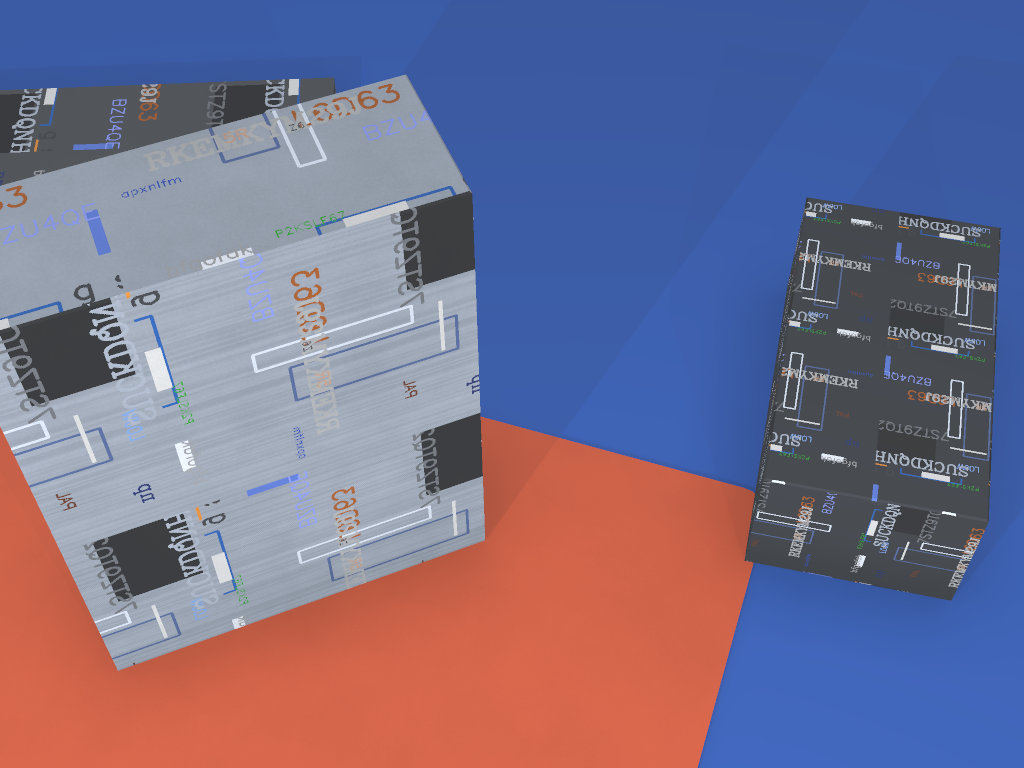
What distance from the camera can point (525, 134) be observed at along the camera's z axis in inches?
32.24

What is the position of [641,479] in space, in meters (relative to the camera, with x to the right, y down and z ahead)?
(0.060, 0.044, 0.677)

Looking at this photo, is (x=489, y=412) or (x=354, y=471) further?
(x=489, y=412)

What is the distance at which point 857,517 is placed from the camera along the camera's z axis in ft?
1.983

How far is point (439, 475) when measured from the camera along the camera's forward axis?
603 millimetres

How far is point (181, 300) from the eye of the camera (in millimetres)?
468

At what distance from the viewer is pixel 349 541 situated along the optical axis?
2.014ft

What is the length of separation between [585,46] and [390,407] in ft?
1.256

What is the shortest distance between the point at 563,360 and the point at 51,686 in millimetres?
279

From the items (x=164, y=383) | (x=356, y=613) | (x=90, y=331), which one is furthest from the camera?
(x=356, y=613)

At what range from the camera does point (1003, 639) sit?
0.628 m

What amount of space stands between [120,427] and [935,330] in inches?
13.86

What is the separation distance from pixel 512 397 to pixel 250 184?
9.82 inches

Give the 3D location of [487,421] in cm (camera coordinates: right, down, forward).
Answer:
(-1.2, 1.8, 69.8)

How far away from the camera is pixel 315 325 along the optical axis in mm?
503

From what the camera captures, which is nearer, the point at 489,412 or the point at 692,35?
the point at 489,412

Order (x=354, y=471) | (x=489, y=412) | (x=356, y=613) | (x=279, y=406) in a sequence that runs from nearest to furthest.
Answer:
(x=279, y=406)
(x=354, y=471)
(x=356, y=613)
(x=489, y=412)

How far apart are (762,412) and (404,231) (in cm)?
27.4

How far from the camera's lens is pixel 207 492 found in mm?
550

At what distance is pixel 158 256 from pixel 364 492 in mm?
159

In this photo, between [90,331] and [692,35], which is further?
[692,35]

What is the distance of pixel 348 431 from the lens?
55.6 cm

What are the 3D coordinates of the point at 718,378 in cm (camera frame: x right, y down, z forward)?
(10.0, -0.3, 71.4)
